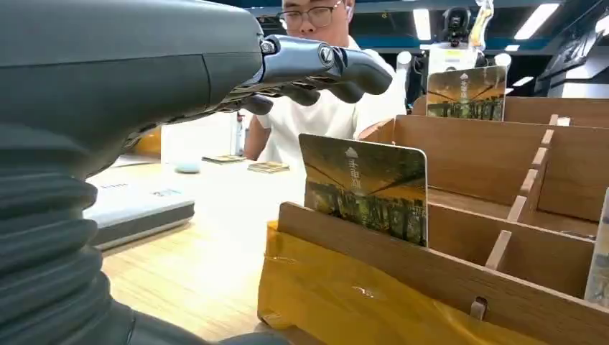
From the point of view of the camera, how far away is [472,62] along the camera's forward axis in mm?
1753

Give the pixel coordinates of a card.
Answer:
[363,188]

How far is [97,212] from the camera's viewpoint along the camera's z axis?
0.234m
